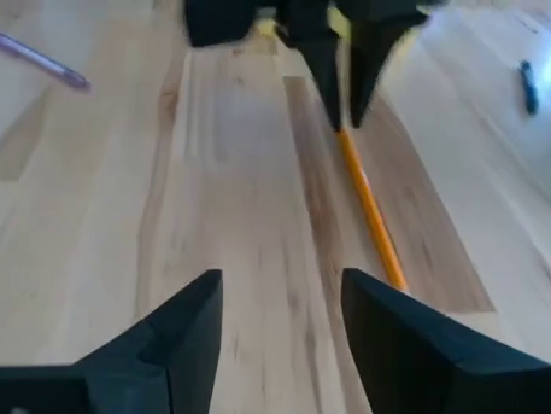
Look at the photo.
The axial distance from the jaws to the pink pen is twenty-nine centimetres.
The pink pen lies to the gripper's left.
